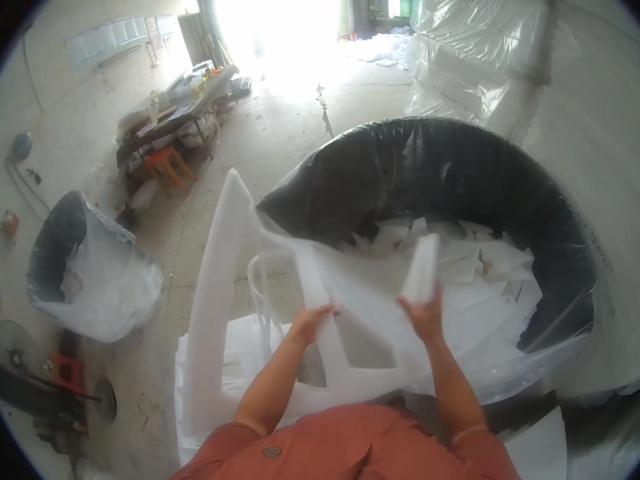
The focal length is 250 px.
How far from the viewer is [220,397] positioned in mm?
344

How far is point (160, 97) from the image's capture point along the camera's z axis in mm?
2540

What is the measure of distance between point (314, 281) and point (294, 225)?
0.29 m

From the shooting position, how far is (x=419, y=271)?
0.48 meters

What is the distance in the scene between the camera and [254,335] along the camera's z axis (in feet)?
3.37

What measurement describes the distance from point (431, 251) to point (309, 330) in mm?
317

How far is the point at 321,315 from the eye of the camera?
0.56 metres

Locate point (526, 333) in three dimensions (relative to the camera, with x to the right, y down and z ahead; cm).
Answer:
(80.5, 37.1, 65.6)

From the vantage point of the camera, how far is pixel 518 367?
453mm

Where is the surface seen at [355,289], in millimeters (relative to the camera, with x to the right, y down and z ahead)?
(98, 138, 677)

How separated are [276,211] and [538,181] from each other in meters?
0.97

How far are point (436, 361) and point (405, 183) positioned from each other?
2.562 ft

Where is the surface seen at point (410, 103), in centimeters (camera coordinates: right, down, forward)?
(77.7, -120.8, 181.5)

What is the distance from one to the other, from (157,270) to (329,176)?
70.50 inches

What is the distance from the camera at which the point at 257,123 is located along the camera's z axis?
3.09 metres

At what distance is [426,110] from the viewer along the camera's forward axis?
5.468ft

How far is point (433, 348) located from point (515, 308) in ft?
1.92

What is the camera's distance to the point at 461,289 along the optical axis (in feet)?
2.47
